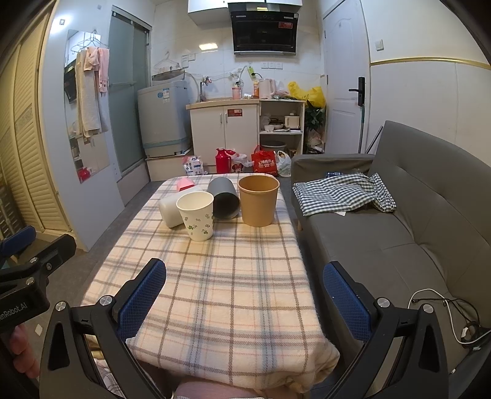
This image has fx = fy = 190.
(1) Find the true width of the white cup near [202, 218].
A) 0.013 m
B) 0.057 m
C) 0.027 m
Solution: B)
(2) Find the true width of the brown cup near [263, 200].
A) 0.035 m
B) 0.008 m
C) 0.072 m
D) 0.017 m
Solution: C)
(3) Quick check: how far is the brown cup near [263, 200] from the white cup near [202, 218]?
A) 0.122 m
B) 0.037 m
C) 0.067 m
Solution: A)
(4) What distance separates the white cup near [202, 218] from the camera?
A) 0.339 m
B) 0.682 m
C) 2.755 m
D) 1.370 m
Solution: A)
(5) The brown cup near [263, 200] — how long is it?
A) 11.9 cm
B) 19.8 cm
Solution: A)
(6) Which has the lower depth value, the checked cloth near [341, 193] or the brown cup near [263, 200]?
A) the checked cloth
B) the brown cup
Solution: B)
